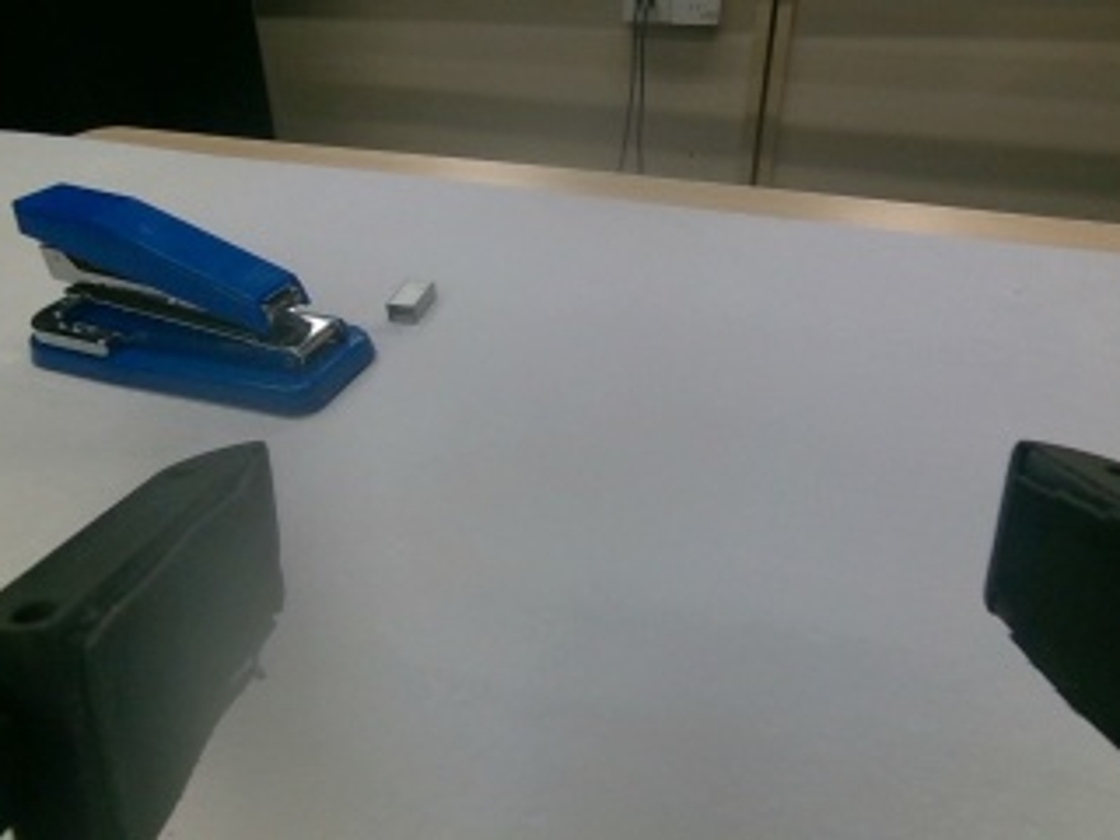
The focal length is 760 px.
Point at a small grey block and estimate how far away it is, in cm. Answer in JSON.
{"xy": [411, 302], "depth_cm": 31.1}
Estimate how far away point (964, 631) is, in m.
0.181
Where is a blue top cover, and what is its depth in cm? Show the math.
Location: (106, 229)
Edges: (147, 285), (174, 217)
Size in the image = sqrt((174 - 147)^2 + (285 - 217)^2) = 73 px
Physical size: about 2.7 cm
Depth = focal length * physical size / size in the image = 760 * 2.7 / 73 = 28.1 cm
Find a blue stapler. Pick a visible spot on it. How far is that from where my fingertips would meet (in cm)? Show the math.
Where the fingertips would meet: at (622, 463), depth: about 11.2 cm
Blue stapler: at (183, 320), depth: about 27.4 cm
Ahead = object depth - fingertip depth = 27.4 - 11.2 = 16.2 cm
Right of the fingertips: about -14.6 cm
Down from the fingertips: about -4.2 cm
Distance = sqrt(ahead^2 + right^2 + down^2) = sqrt(16.2^2 + (-14.6)^2 + (-4.2)^2) = 22.2 cm
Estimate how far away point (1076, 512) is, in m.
0.073
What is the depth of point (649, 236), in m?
0.373
